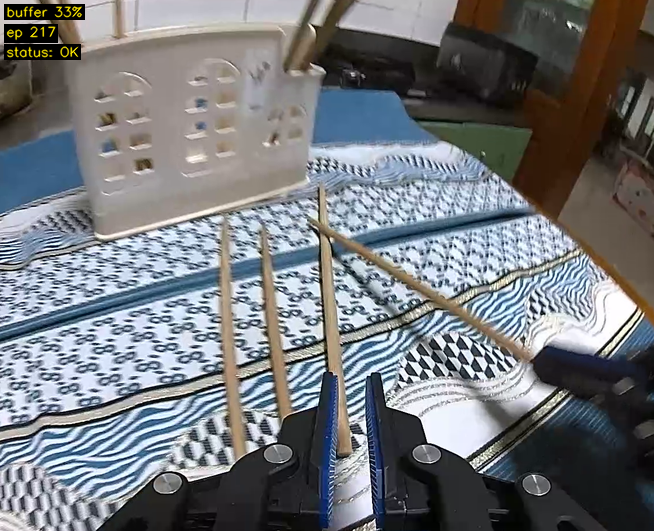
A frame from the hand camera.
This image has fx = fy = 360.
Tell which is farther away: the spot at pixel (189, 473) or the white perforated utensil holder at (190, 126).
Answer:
The white perforated utensil holder at (190, 126)
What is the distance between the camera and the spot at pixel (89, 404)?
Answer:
14.6 cm
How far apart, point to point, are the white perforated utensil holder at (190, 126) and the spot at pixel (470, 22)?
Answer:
143.5 cm
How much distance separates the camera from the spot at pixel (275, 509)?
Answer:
6.1 cm
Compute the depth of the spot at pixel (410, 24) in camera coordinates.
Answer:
111.8 cm
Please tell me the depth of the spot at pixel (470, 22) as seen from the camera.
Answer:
112.3 cm
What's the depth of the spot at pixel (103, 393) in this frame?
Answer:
15.2 cm
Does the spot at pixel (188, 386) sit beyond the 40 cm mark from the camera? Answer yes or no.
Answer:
No
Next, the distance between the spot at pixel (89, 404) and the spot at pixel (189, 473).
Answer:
6.7 cm
